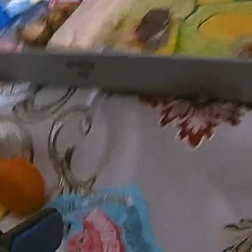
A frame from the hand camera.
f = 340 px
the point at x=58, y=233 vs the grey tray @ x=214, y=83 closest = point at x=58, y=233
viewer distance to the blue packet @ x=128, y=247 (inches) = 6.6
measured depth of the point at x=137, y=191 (inches) = 8.0
more distant of the point at x=228, y=10 / the point at x=100, y=85 = point at x=228, y=10
camera-to-point at x=76, y=184 distance (inches) = 8.6
distance from the blue packet @ x=128, y=247 to the grey tray @ x=214, y=83 (inches) = 4.5
